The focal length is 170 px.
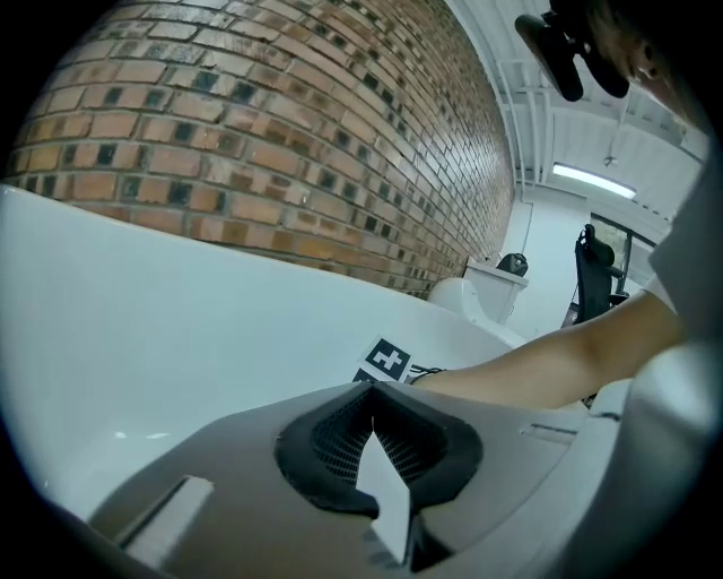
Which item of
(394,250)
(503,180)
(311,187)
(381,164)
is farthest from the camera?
(503,180)

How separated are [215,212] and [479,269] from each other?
148.7 centimetres

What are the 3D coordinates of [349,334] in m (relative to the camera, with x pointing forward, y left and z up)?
(0.462, 0.037, -0.127)

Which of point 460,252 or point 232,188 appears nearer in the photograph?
point 232,188

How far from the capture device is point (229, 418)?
0.173 feet

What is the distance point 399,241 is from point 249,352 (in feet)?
1.91

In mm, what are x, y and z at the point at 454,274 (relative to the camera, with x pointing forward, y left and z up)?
(1139, -664, 104)

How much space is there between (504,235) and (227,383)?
3.26m

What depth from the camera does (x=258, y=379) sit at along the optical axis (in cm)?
33.4

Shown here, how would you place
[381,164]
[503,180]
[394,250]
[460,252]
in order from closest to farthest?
[381,164]
[394,250]
[460,252]
[503,180]

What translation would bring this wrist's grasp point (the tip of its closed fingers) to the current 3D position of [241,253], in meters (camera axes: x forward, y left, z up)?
(0.169, 0.239, 0.119)

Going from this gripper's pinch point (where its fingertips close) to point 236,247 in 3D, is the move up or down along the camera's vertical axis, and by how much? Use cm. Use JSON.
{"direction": "up", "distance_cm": 14.0}

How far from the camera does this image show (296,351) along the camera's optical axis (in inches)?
15.45

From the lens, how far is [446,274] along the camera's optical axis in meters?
1.03

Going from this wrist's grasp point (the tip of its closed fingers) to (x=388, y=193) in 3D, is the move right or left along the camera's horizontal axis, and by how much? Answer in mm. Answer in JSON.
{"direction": "right", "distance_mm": 73}

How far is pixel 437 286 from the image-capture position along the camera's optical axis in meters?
0.79

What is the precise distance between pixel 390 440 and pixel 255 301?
0.32 meters

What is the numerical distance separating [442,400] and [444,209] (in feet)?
2.90

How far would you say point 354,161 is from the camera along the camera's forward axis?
1.269ft

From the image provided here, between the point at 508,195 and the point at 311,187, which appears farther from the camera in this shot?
the point at 508,195

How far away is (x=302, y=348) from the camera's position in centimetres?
40.1

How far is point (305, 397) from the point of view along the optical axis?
0.08 metres

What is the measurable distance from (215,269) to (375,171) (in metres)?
0.47

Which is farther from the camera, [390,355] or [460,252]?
[460,252]

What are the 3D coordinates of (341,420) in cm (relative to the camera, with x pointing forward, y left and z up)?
(7.2, 1.0, -6.5)

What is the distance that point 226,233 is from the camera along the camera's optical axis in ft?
0.92

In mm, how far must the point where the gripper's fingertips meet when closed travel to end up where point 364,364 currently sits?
99
